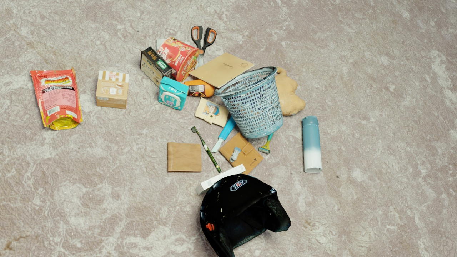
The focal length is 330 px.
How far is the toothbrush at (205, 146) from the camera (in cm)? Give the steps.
Edges: (192, 127), (220, 172)
Physical size across the view ≈ 18.5 cm
Size in pixels = sqrt((220 - 192)^2 + (172 - 127)^2) = 53 px
Depth = focal length * physical size / size in pixels = 330 * 18.5 / 53 = 115.2 cm
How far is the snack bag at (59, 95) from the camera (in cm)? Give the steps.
Edges: (52, 70), (62, 129)
Physical size across the view ≈ 18.7 cm
Size in pixels = sqrt((62 - 52)^2 + (129 - 70)^2) = 60 px
Depth = focal length * physical size / size in pixels = 330 * 18.7 / 60 = 102.8 cm
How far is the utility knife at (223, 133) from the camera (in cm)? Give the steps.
Edges: (233, 118), (213, 152)
Physical size across the view ≈ 14.1 cm
Size in pixels = sqrt((233 - 213)^2 + (152 - 118)^2) = 39 px
Depth = focal length * physical size / size in pixels = 330 * 14.1 / 39 = 119.3 cm
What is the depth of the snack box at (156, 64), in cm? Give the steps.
Edges: (144, 49), (171, 78)
Physical size across the view ≈ 13.4 cm
Size in pixels = sqrt((171 - 144)^2 + (78 - 49)^2) = 40 px
Depth = focal length * physical size / size in pixels = 330 * 13.4 / 40 = 110.5 cm
